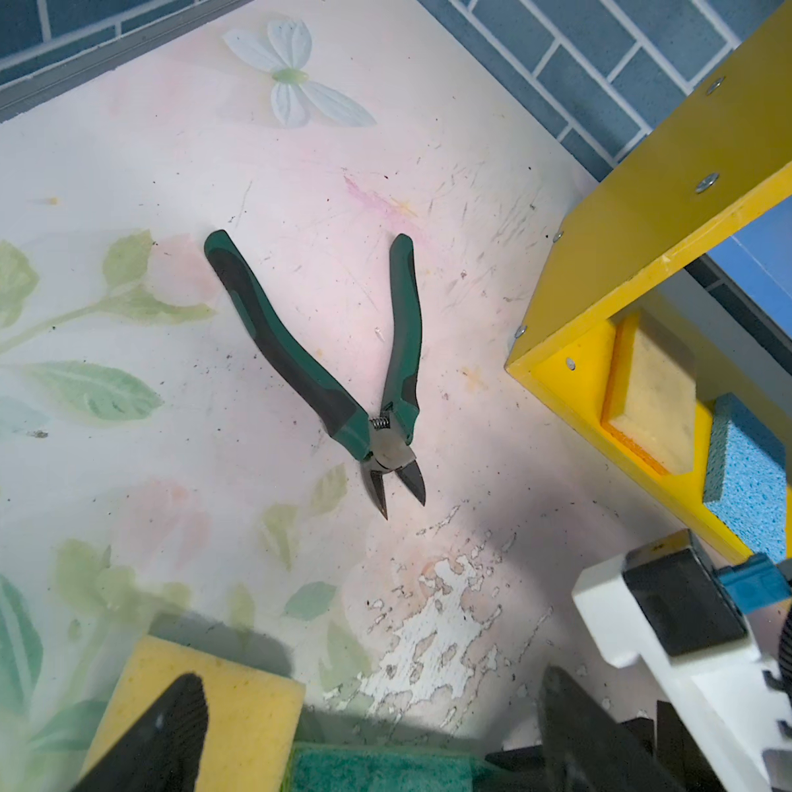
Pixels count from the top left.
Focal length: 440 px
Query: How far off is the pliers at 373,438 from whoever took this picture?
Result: about 245 millimetres
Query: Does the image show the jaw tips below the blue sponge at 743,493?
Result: yes
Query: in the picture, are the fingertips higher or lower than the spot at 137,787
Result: higher
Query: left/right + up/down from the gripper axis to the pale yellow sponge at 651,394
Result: 217 millimetres to the right, 38 millimetres down
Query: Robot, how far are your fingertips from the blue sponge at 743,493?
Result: about 403 millimetres
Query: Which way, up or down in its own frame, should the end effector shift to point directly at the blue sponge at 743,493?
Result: down
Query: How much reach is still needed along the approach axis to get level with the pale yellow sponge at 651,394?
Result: about 246 millimetres
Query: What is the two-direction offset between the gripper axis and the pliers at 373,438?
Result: 6 millimetres to the right, 25 millimetres down
